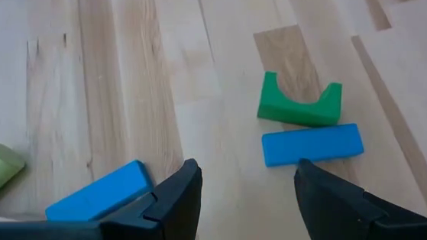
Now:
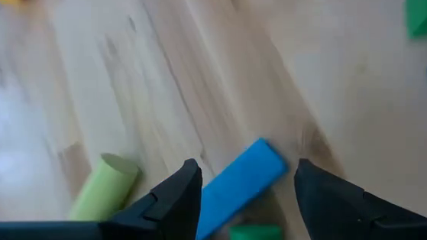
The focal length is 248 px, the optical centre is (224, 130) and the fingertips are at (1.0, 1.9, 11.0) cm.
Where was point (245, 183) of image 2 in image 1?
[114, 191]
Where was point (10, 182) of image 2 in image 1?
out of view
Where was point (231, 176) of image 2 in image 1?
[106, 184]
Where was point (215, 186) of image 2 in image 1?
[89, 190]
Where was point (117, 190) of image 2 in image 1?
out of view
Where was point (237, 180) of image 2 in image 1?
[108, 188]
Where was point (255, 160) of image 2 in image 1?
[127, 175]
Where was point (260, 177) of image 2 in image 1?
[127, 189]
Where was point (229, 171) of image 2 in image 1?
[105, 180]
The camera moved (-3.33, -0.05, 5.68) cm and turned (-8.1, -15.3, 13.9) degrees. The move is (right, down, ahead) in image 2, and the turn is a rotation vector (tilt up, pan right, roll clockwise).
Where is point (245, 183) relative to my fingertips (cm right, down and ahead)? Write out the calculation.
Match in image 1: (114, 191)
Lens distortion: small
With the camera's turn undone = (114, 191) rotated by (8.1, 15.3, -13.9) degrees = (200, 167)
Shift in x = 200 - 245 = -45 px
Pixels from centre = 200 - 224 = -24 px
Depth = (focal length * move right - pixels from centre * move ahead) / shift = (248 * (-3.33) - (-24) * 5.68) / (-45) = (-825.84 - (-136.32)) / (-45) = -689.52 / (-45) = 15.3 cm
Right of the camera = (x - centre x) * depth / focal length = (245 - 224) * 15.3 / 248 = 1.3 cm
Down from the camera = (y - centre y) * depth / focal length = (183 - 130) * 15.3 / 248 = 3.3 cm
From the fingertips = (right, down, depth) - fingertips = (1.3, 3.3, 15.3) - (1.0, 1.9, 11.0) = (0.3, 1.4, 4.3) cm
Between the fingers? no
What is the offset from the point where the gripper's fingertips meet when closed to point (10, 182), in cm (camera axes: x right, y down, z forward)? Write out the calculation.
Match in image 1: out of view, so can't triangulate
Estimated depth ≈ 23.4 cm
Right of the camera ≈ -20.5 cm
Down from the camera ≈ 5.0 cm
From the fingertips = (right, down, depth) - fingertips = (-20.5, 5.0, 23.4) - (1.0, 1.9, 11.0) = (-21.5, 3.1, 12.4) cm
Between the fingers? no
